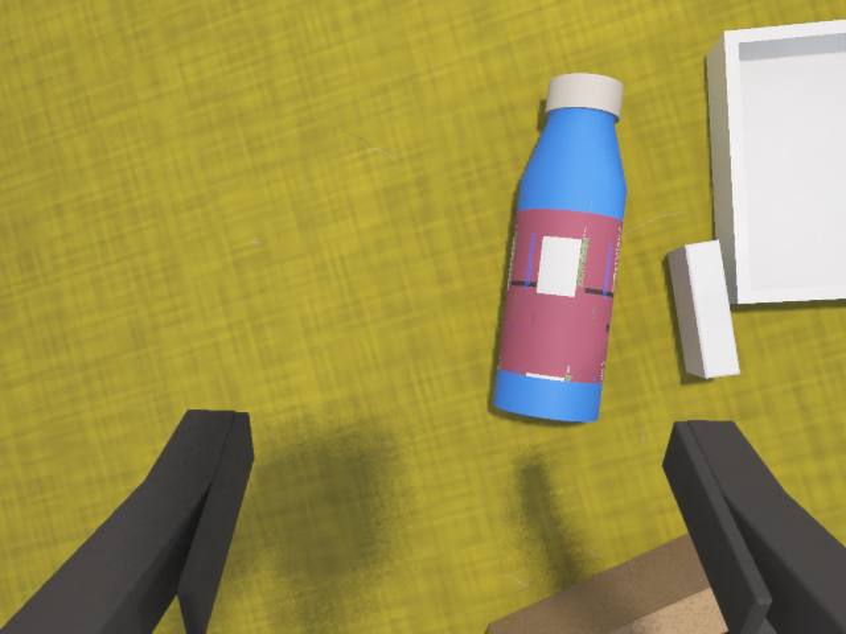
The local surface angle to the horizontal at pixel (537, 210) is 39 deg.
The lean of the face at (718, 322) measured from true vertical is 90 deg.
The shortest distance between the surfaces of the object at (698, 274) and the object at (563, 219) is 23 millimetres.
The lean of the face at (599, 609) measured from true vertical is 0 deg.
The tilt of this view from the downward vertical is 8 deg.
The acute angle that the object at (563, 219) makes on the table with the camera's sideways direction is 83 deg.
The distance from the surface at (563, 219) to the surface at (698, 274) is 56 millimetres.
